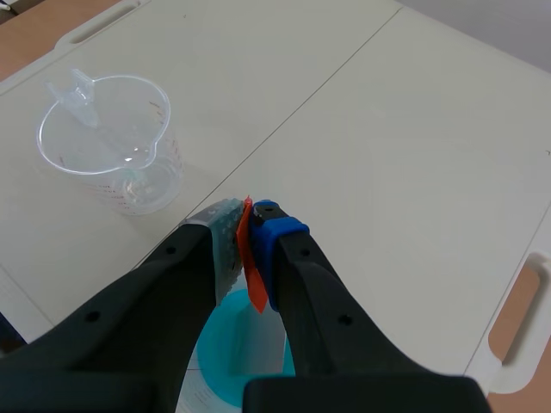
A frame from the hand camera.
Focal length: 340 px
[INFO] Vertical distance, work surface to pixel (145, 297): 21 cm.
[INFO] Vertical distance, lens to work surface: 28 cm.
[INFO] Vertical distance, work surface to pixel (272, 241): 19 cm.
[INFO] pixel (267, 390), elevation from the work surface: 23 cm.
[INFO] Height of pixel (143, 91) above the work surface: 7 cm.
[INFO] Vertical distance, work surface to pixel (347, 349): 22 cm.
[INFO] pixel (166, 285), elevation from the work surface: 20 cm.
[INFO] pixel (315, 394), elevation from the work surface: 23 cm.
